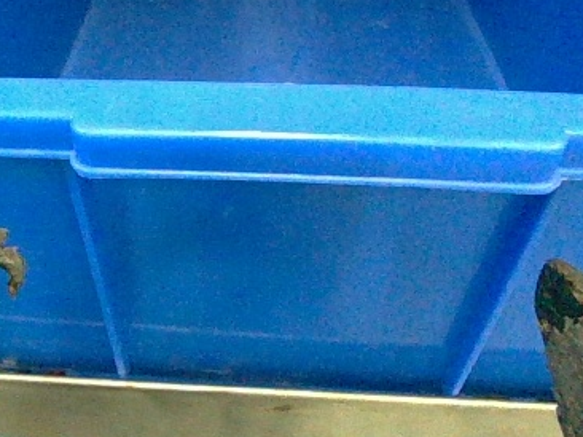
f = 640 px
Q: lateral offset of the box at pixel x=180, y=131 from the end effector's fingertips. 1.5 centimetres to the left
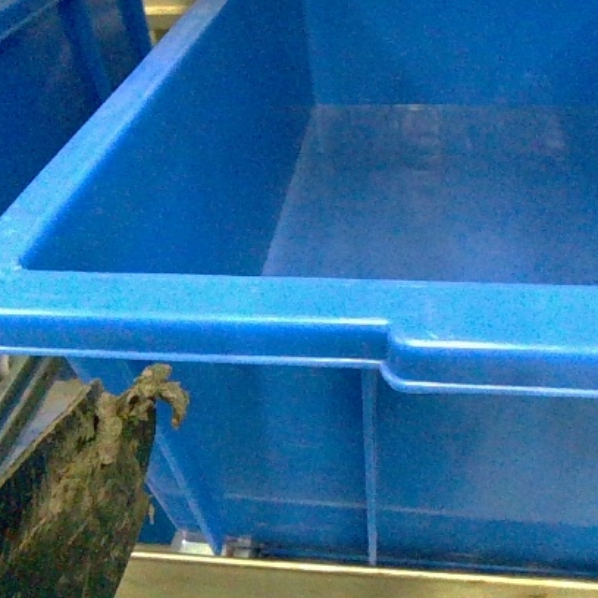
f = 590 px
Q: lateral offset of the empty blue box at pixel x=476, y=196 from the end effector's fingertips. 8.7 centimetres to the right
